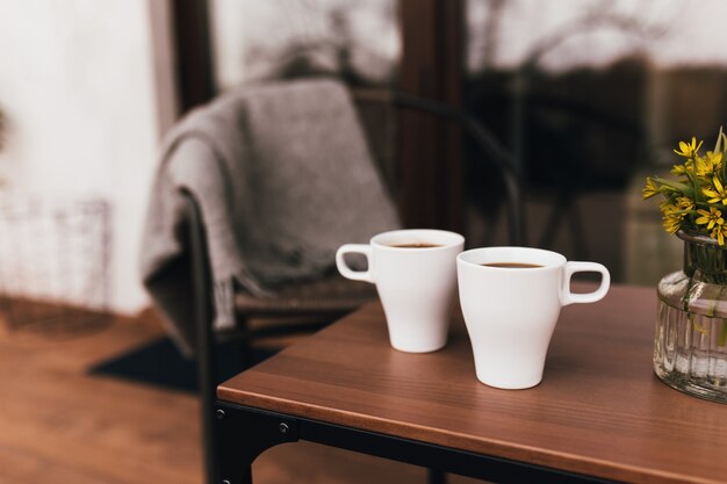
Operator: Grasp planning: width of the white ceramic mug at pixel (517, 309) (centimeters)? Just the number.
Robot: 8.0
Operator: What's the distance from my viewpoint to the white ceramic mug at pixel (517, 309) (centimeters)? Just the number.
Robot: 83.3
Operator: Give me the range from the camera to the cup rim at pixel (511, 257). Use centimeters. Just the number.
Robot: 90.4
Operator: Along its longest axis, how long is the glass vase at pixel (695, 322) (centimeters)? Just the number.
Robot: 12.3
